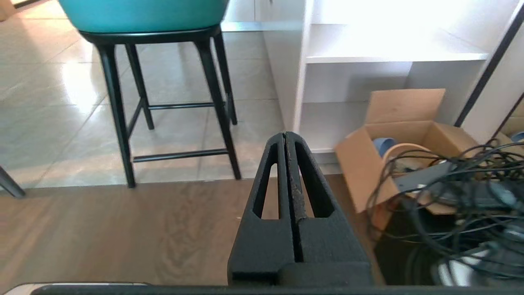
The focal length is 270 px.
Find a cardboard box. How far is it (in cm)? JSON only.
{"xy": [403, 110], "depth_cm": 87.0}
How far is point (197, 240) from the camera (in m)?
0.829
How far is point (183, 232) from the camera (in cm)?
84.9
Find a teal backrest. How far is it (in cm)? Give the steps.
Location: (97, 15)
Opposite edges: (68, 16), (223, 16)
Apparent size = 223 - 68 = 155 px
Actual size ≈ 36.4 cm
Distance from the camera = focal length * actual size / apparent size = 270 * 36.4 / 155 = 63.4 cm
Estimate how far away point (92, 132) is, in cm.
125.5
